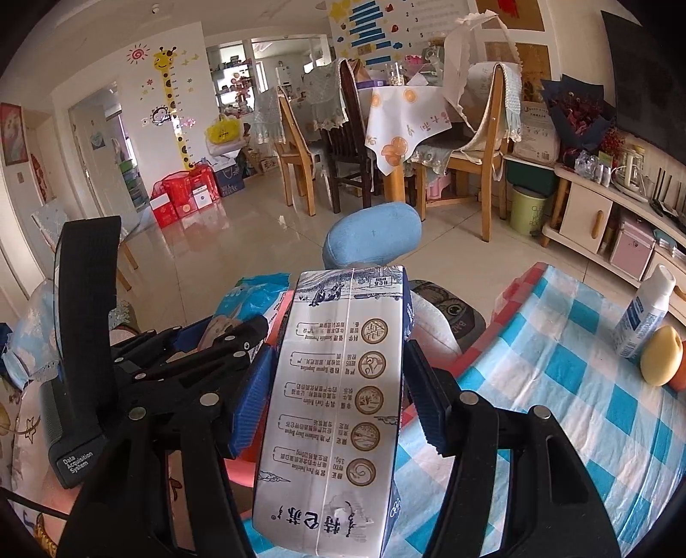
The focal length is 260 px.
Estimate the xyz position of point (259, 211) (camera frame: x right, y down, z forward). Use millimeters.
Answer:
(-654, -564, 2041)

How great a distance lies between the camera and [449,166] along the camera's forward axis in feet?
3.734

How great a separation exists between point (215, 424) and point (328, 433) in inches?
1.62

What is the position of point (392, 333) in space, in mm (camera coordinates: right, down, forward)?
(21, 21, 102)

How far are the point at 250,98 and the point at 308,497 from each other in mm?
4362

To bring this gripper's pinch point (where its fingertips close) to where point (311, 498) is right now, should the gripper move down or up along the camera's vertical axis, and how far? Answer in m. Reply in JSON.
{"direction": "down", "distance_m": 0.040}

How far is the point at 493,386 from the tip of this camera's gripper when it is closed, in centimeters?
20.3

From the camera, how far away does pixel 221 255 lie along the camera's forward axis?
5.152ft

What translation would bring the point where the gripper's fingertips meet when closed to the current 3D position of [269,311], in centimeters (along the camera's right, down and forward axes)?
(-5.5, -1.2, 6.9)

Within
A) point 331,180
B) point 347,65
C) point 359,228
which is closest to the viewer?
point 359,228

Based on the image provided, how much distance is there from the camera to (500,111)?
790 mm

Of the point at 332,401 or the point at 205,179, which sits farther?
the point at 205,179

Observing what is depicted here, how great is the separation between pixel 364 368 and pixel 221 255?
5.535 ft

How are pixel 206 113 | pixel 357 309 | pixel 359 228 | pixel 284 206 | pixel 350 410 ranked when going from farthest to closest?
pixel 206 113, pixel 284 206, pixel 359 228, pixel 357 309, pixel 350 410

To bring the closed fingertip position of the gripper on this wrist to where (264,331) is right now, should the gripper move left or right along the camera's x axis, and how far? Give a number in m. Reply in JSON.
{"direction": "left", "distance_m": 0.056}

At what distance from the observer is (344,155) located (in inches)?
53.89

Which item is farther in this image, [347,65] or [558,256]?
[558,256]

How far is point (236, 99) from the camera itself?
3025mm

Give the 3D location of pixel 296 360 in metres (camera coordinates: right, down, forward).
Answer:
(-0.018, 0.034, 0.106)

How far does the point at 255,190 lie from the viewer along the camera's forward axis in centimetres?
258.3

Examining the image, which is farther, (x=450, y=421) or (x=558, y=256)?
(x=558, y=256)

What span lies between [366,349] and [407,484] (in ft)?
0.559

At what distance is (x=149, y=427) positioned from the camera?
0.056 meters

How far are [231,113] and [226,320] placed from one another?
3.321m

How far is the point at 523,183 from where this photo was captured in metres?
1.095

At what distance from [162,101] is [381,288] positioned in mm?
3388

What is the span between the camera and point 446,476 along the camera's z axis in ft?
0.552
